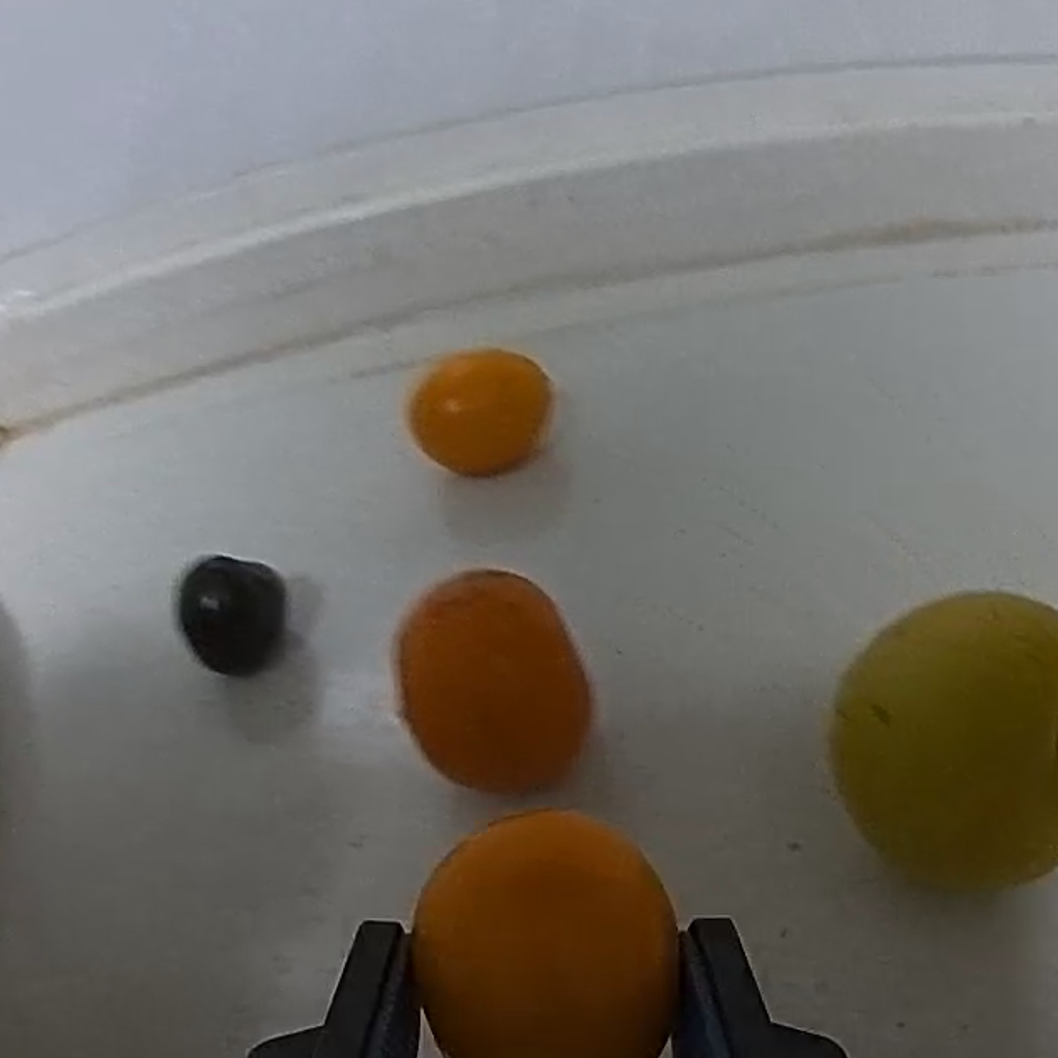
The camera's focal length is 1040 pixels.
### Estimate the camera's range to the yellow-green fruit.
5.4 in.

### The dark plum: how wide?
1.0 in.

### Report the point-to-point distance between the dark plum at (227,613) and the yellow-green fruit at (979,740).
6.1 in.

